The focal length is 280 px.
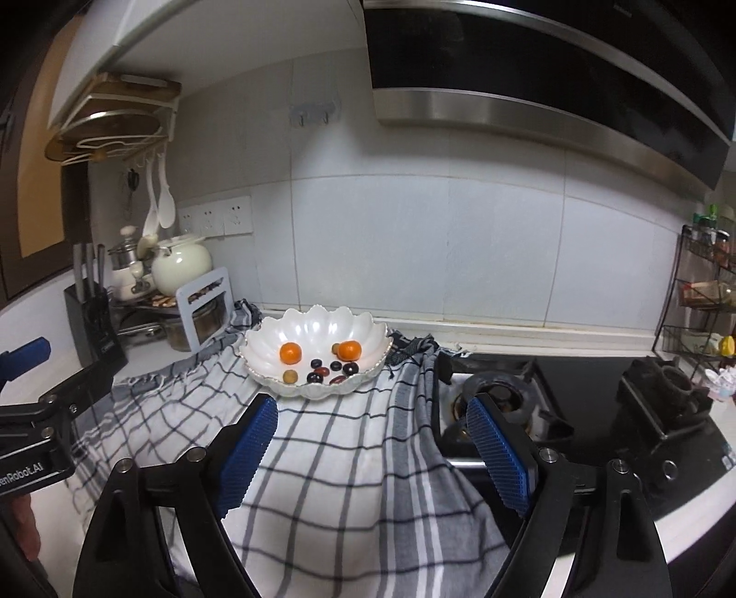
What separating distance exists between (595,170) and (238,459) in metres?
0.729

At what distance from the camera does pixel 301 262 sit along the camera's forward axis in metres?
0.628

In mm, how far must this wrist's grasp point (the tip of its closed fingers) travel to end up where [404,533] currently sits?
224

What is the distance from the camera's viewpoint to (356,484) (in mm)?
307

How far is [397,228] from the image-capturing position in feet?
1.839

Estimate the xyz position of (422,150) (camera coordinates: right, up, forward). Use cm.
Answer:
(9.9, 32.6, 48.3)

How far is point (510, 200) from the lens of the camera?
0.493 metres

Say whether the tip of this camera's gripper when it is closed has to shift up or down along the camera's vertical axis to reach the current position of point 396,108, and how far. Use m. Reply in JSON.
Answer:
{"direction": "up", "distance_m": 0.379}

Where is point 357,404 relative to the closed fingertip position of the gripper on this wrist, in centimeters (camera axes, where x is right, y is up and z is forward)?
(-2.5, -10.7, 31.9)

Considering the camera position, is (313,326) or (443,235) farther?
(313,326)

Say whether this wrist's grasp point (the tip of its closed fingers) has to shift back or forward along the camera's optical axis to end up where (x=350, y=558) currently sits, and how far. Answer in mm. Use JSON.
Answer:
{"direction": "forward", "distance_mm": 84}

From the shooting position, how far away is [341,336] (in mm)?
615

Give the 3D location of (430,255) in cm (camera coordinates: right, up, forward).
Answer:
(12.0, 12.5, 57.3)

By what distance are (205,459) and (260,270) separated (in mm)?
645

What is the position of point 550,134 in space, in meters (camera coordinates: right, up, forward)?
(0.308, 0.315, 0.343)

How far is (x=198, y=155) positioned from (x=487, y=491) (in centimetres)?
89.8

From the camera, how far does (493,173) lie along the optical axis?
1.564 ft

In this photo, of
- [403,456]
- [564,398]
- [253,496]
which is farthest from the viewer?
[564,398]

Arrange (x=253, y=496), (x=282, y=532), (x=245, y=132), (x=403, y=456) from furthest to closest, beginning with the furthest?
1. (x=245, y=132)
2. (x=403, y=456)
3. (x=253, y=496)
4. (x=282, y=532)

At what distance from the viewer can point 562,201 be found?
1.530 feet

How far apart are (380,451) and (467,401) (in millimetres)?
142

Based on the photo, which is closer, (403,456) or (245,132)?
(403,456)

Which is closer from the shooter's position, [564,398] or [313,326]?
[564,398]

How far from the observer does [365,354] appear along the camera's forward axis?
55.6 centimetres

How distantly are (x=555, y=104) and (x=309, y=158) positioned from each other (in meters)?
0.491

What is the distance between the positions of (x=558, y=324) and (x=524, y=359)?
153 mm

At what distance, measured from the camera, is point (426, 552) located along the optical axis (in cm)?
21.2
